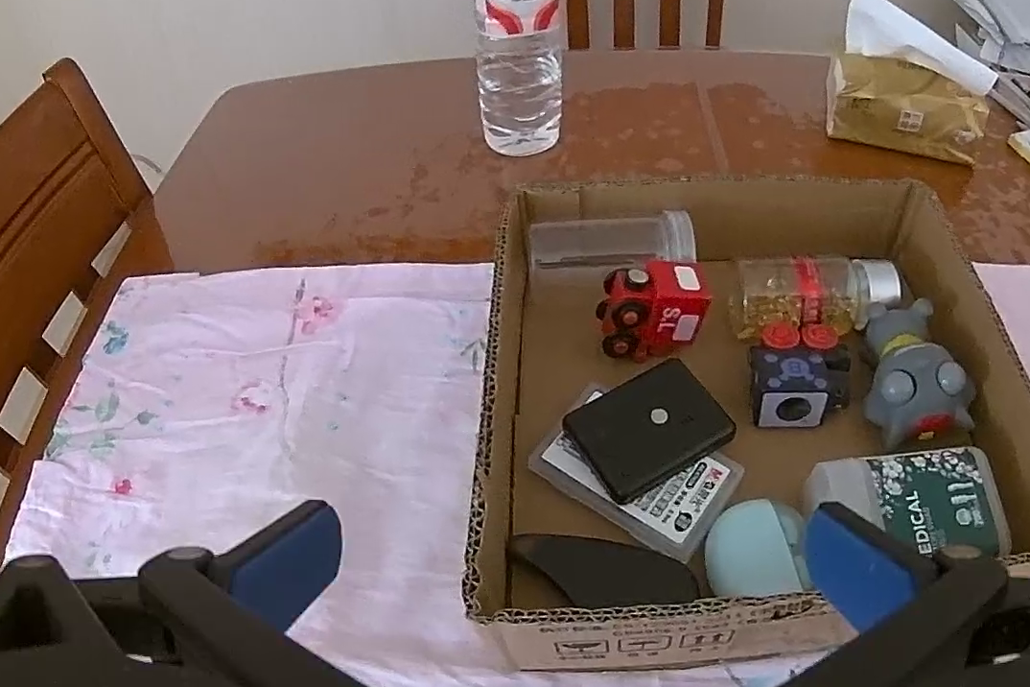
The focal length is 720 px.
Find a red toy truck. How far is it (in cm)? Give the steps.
Pixel: (656, 309)
Opposite edges: (600, 322), (708, 295)
Span in pixels = sqrt((708 - 600)^2 + (322 - 295)^2) = 111 px
Real span: about 5.6 cm
Distance from the camera = focal length * real span / span in pixels = 720 * 5.6 / 111 = 36.3 cm
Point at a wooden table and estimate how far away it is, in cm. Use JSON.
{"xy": [354, 175], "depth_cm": 53.5}
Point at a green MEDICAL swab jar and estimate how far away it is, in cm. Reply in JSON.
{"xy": [920, 506], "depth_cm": 27.3}
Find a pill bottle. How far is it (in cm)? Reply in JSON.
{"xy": [814, 295], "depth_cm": 35.7}
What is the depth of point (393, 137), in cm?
56.4
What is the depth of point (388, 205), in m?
0.506
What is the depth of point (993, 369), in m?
0.315
